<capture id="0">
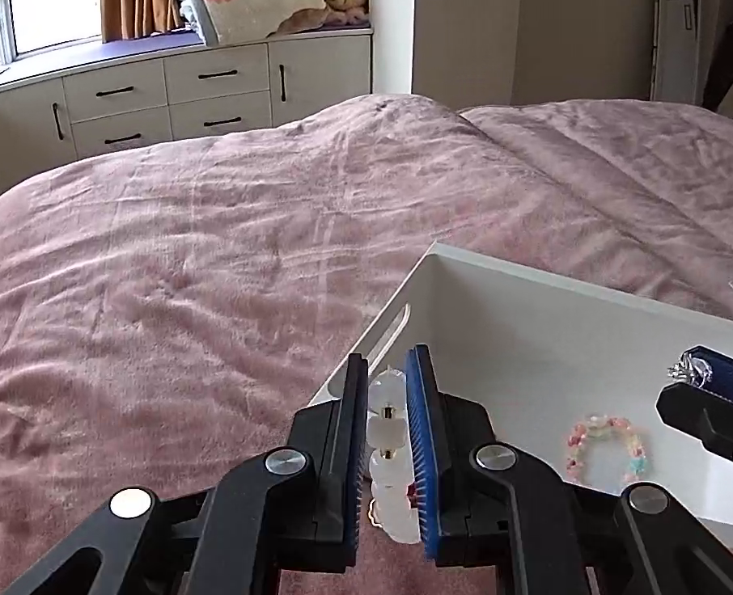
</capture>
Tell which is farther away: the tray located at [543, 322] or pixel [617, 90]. pixel [617, 90]
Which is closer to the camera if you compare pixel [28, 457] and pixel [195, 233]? pixel [28, 457]
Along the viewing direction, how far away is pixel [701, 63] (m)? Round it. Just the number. 1.89
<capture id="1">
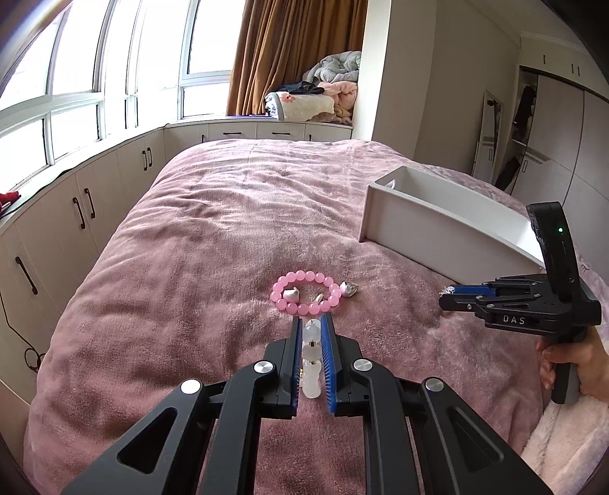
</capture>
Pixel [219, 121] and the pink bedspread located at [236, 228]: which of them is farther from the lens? pixel [219, 121]
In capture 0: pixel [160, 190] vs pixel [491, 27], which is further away pixel [491, 27]
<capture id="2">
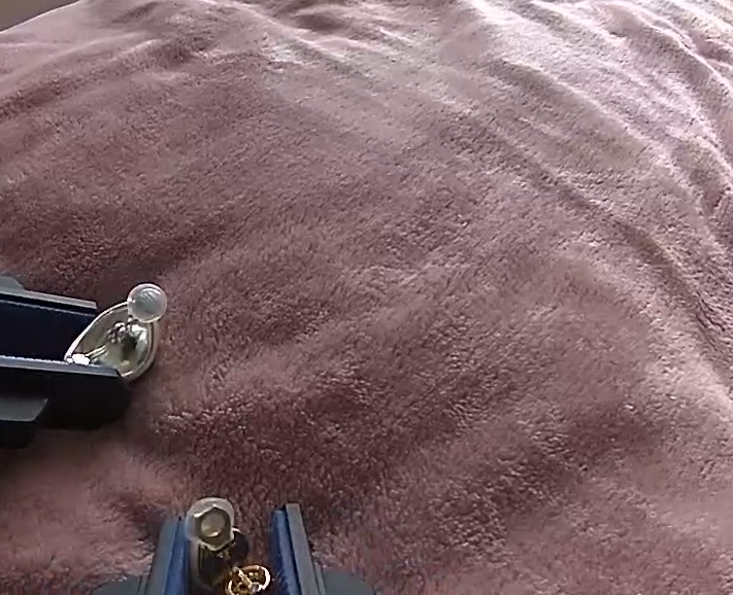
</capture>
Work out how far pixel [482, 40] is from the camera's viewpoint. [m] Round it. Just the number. 0.27
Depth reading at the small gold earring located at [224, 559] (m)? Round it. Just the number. 0.11
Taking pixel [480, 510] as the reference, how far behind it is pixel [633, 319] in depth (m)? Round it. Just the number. 0.04
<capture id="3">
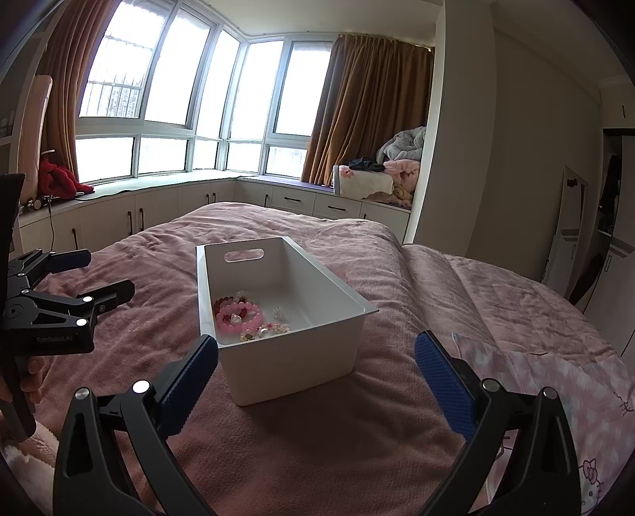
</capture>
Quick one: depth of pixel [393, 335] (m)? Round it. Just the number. 0.33
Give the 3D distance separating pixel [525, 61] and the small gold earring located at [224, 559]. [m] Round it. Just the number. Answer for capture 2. 0.24
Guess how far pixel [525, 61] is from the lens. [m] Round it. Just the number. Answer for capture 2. 0.26
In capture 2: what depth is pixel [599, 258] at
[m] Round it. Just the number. 0.18
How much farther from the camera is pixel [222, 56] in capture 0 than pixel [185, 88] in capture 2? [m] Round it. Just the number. 1.23
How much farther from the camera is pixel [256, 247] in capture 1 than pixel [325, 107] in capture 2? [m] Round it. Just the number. 0.09
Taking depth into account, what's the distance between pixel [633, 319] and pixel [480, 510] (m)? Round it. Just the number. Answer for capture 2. 0.07
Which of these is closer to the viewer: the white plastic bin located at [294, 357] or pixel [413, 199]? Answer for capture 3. white plastic bin located at [294, 357]
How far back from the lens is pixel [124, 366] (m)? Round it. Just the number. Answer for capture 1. 0.15
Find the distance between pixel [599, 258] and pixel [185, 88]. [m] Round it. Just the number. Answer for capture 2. 0.15
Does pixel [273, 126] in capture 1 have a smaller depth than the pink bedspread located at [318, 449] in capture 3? no
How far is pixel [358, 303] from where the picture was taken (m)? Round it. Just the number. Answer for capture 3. 0.27
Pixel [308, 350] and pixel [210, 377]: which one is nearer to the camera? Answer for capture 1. pixel [308, 350]
